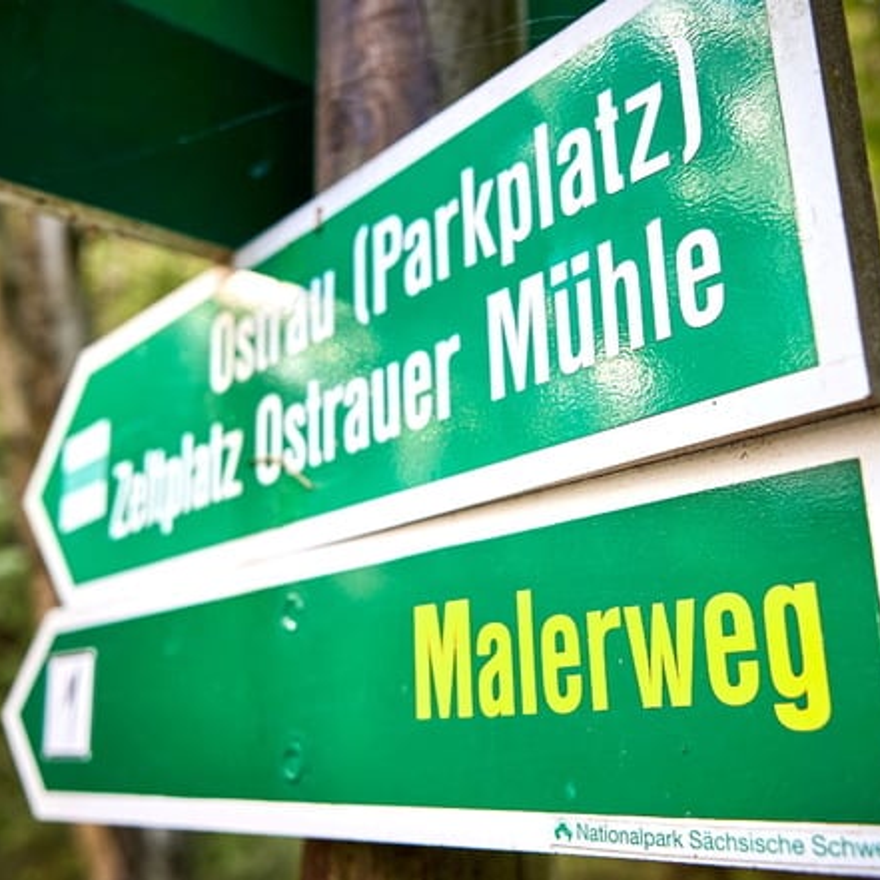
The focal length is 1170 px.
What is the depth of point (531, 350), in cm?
44.0
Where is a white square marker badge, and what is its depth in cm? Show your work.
Position in the image: (68, 705)
Opposite edges: (64, 757), (74, 651)
Apparent span = sqrt((74 - 64)^2 + (757 - 651)^2) = 106 px
Real span ≈ 6.0 cm
Distance = focal length * real span / apparent span = 1170 * 6.0 / 106 = 66.2 cm
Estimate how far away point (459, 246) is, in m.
0.478
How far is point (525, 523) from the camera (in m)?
0.431
